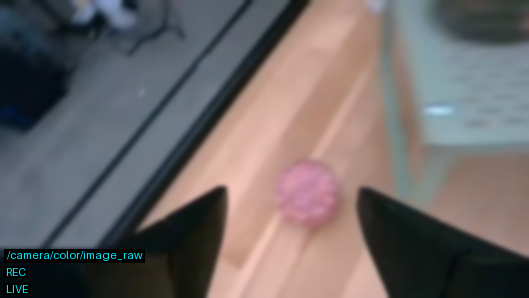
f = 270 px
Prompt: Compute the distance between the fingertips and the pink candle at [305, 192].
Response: 0.145 m

